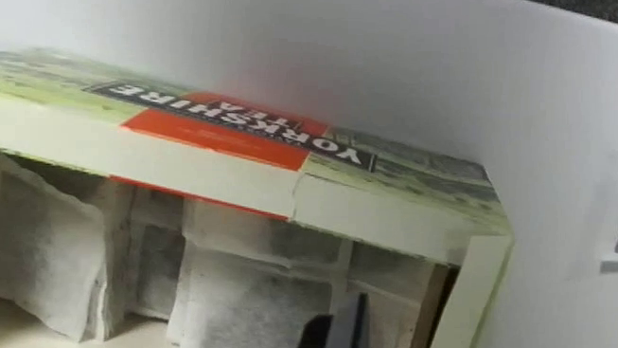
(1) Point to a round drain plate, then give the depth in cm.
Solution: This image doesn't seem to have a round drain plate in it.
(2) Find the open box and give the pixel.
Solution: [215, 140]
